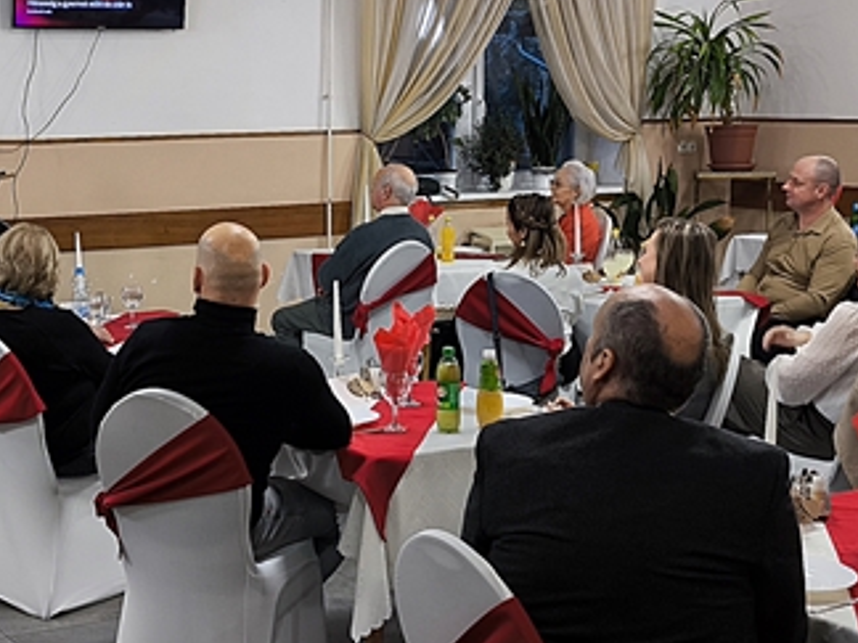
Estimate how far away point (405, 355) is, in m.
4.100
